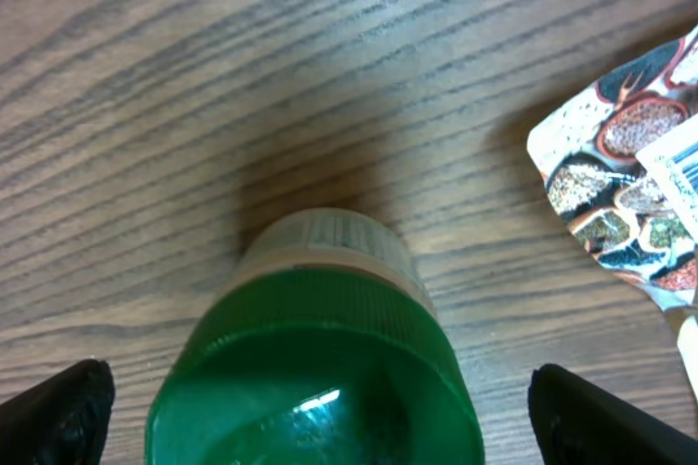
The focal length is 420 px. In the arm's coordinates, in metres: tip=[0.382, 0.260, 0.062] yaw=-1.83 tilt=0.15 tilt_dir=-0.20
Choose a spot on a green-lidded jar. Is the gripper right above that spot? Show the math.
Green-lidded jar: pixel (314, 379)
Spot straight below the gripper: (328, 384)
Error right in the picture ≈ -0.003 m
Error up in the picture ≈ 0.012 m
Picture right, in the arm's axes = (cos(yaw), sin(yaw)) = (cos(-1.83), sin(-1.83)) = (-0.256, -0.967)
Picture up, in the arm's axes = (-sin(yaw), cos(yaw)) = (0.967, -0.256)
Move = error right × picture right + error up × picture up = -0.003 × (-0.256, -0.967) + 0.012 × (0.967, -0.256) = (0.012, 0.000) m
Target = tip + move = (0.382, 0.260) + (0.012, 0.000) = (0.394, 0.260) m
Length of the move = √(0.012² + 0.000²) = 0.012 m
Lined up (within 0.02 m)? 0.012 < 0.02, so yes
